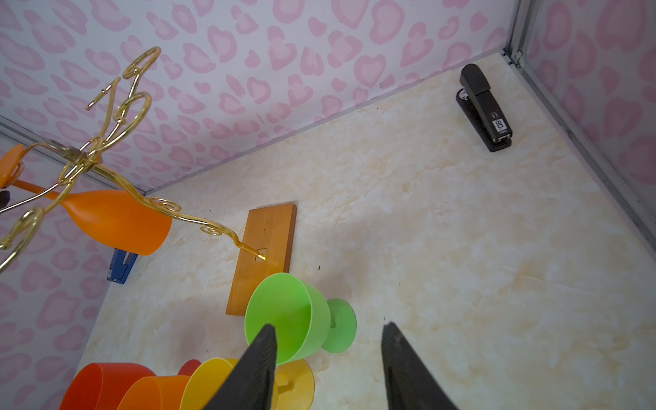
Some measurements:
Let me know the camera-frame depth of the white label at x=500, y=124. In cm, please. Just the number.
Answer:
36.8
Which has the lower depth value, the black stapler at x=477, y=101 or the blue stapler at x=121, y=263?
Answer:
black stapler
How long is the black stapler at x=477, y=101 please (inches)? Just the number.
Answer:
5.9
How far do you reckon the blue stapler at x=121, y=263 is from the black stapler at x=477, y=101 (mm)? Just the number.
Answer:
935
